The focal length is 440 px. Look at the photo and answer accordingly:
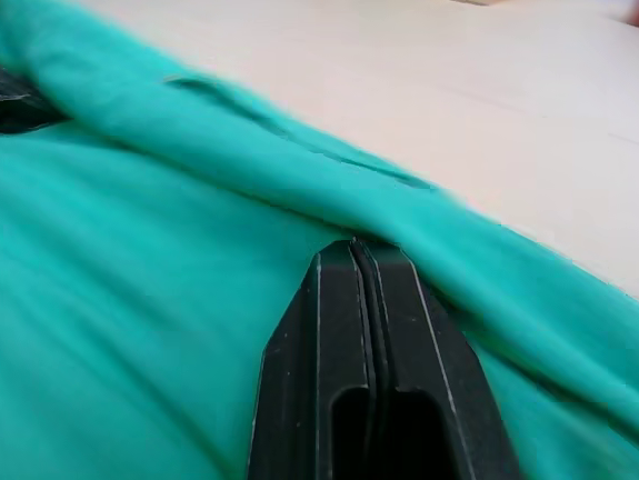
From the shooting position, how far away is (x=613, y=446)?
0.229 ft

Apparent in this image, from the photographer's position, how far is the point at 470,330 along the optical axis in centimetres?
8.4

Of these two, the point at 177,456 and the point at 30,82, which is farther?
the point at 30,82

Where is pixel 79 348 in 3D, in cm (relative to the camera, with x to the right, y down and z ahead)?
(-4.8, 2.2, 8.7)

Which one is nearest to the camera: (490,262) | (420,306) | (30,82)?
(420,306)

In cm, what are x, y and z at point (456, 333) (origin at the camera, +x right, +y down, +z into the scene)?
(2.0, 1.4, 6.4)

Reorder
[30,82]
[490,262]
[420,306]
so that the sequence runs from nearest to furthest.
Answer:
[420,306], [490,262], [30,82]

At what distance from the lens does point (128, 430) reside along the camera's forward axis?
76 mm

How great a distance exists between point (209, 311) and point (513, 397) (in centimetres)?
6.1

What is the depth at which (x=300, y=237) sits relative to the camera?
105 mm

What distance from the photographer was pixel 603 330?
81 mm

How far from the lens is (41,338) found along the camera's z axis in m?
0.089

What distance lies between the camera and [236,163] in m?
0.114

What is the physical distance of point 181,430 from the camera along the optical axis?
0.247 ft

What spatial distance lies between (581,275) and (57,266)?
0.118 meters

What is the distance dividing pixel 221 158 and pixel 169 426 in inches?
2.68

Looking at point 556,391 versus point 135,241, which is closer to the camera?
point 556,391

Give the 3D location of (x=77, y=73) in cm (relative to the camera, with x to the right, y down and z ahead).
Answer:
(-8.7, -6.0, 15.5)

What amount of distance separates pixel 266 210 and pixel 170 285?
0.030 meters

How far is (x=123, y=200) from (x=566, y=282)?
11.1 centimetres

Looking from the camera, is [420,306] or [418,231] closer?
[420,306]

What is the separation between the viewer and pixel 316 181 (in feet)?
0.339

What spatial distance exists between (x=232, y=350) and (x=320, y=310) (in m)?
0.028
